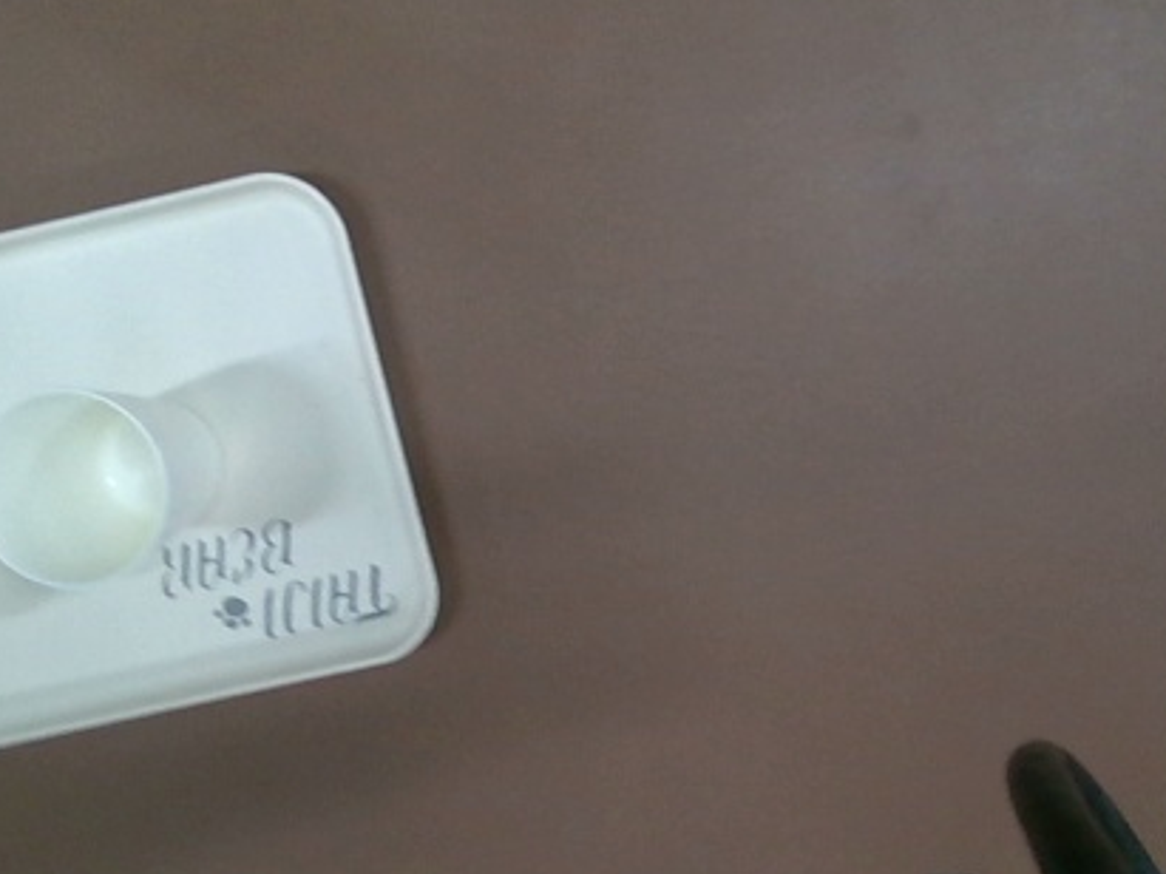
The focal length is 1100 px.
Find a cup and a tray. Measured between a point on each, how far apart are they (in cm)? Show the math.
Cup: at (80, 478), depth ≈ 45.6 cm
Tray: at (205, 299), depth ≈ 48.0 cm
Gap in the image plane ≈ 8.9 cm
Depth gap = 48.0 − 45.6 = 2.4 cm
Straight-line distance = √(gap in the image plane² + depth gap²) = √(8.9² + 2.4²) = 9.2 cm
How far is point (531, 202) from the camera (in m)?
0.478
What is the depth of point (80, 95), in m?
0.468
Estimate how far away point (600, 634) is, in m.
0.509
